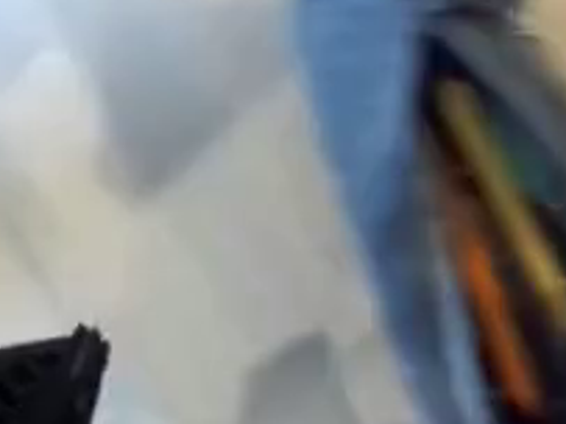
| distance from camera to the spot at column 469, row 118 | 32.5 centimetres |
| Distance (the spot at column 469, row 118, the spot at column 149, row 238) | 15.8 centimetres |
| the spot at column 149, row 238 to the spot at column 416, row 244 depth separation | 8.8 centimetres |
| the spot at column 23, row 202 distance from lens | 43.7 centimetres |
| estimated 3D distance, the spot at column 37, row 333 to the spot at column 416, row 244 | 17.9 centimetres |
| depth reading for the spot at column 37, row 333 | 43.1 centimetres |
